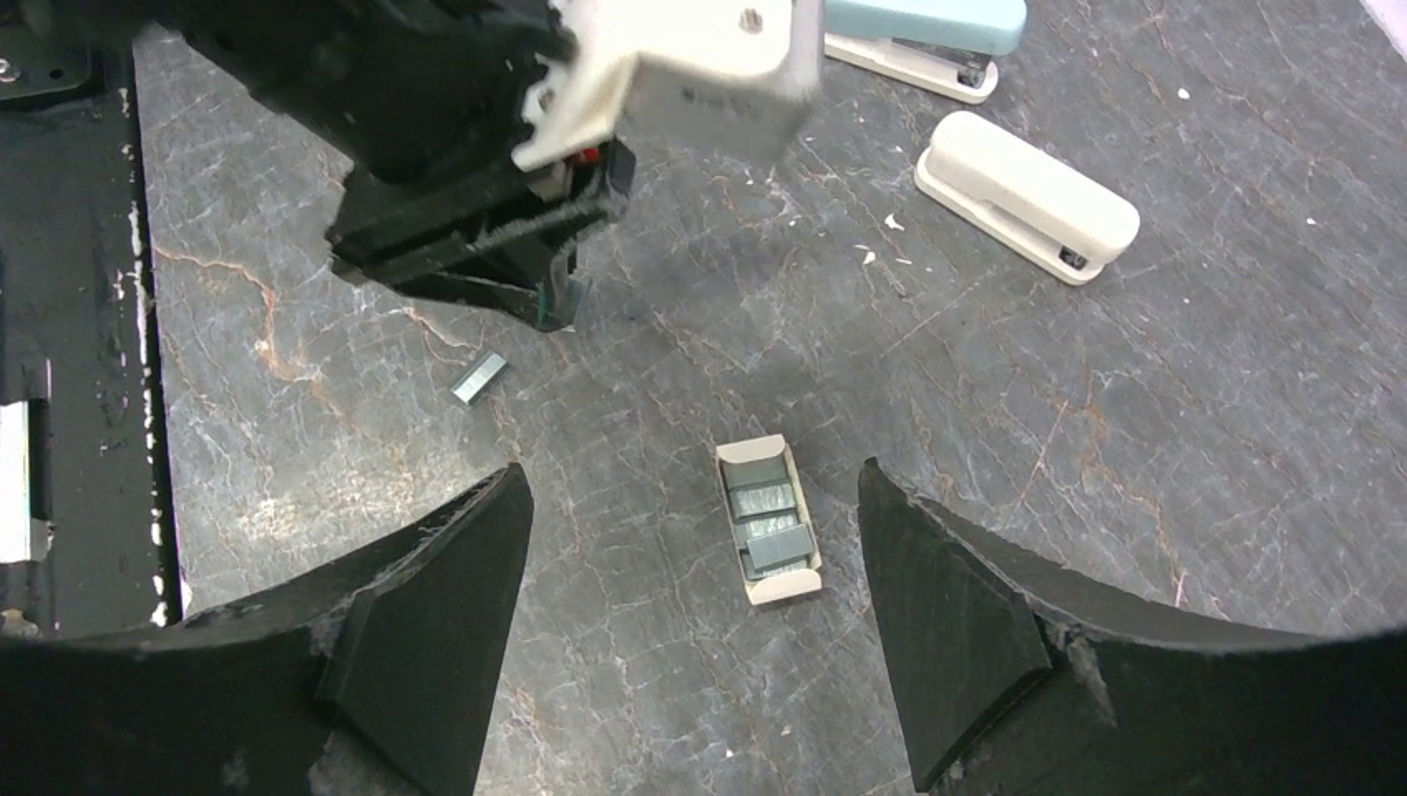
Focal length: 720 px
Input: What's your best estimate of how long the white stapler near (x=1037, y=206) is (inches)? Number only.
Output: 4.0
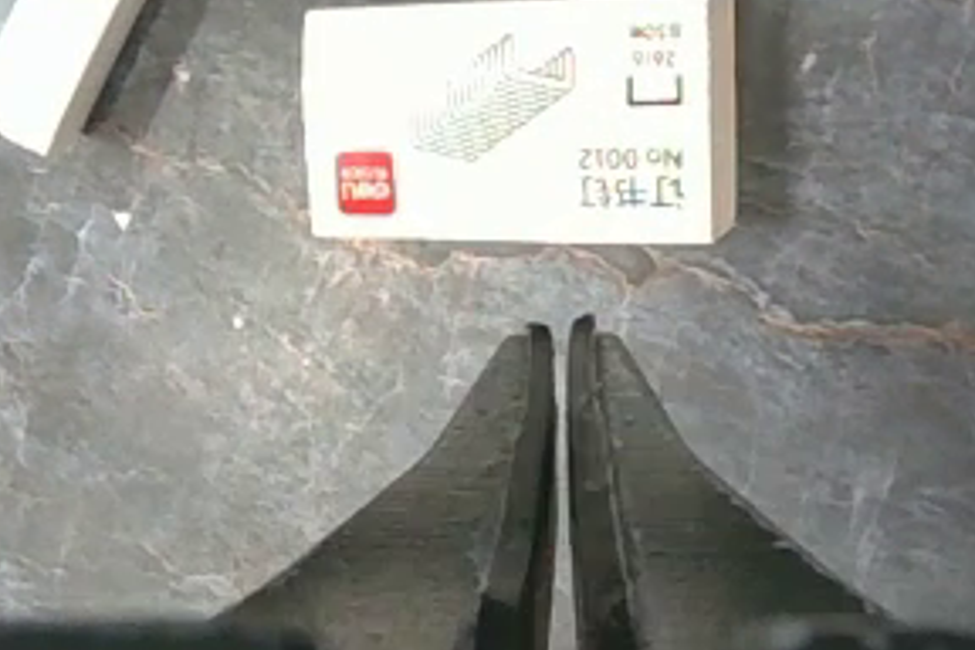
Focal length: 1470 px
Input: What's your best estimate of how long the small white printed staple box near (x=516, y=123) is (inches)? Number only.
Output: 2.2
